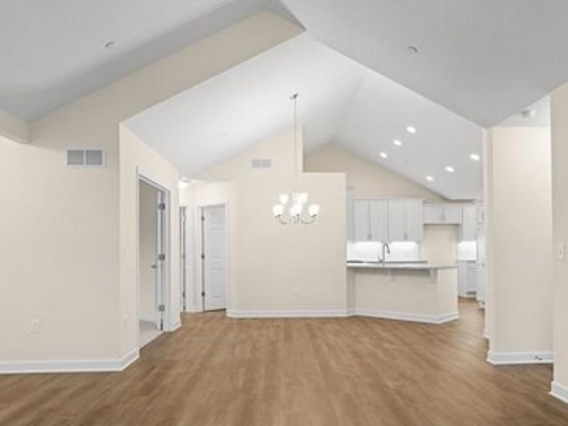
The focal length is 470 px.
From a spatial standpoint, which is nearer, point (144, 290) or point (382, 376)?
point (382, 376)

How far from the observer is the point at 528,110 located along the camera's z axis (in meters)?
4.70

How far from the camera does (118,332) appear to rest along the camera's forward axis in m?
4.87

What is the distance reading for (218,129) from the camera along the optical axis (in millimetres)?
7069

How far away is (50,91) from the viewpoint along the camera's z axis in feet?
15.2

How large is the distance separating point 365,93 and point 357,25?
403 centimetres

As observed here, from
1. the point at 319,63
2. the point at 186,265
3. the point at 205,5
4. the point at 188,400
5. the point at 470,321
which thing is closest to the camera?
the point at 188,400

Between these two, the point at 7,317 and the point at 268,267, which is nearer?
the point at 7,317

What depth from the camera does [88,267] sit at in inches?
192

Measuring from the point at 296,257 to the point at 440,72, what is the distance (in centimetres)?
496

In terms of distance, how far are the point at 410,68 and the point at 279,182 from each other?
14.5ft

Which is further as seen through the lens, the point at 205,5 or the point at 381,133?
the point at 381,133

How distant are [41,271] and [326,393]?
124 inches

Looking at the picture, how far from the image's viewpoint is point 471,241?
12002 mm

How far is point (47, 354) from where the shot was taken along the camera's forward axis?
15.9ft

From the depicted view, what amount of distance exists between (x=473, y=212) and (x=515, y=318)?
23.3 feet

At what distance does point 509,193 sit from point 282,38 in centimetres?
304

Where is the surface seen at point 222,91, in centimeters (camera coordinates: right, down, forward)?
(-73, -145, 584)

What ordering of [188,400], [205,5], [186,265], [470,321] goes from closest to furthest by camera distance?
1. [188,400]
2. [205,5]
3. [470,321]
4. [186,265]

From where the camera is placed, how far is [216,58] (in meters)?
5.31

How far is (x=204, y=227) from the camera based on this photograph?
9.60 meters

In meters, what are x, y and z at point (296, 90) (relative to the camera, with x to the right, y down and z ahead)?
(0.20, -1.83, 7.24)

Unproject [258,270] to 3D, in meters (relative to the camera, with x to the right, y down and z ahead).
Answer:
(-0.46, 1.10, 8.92)
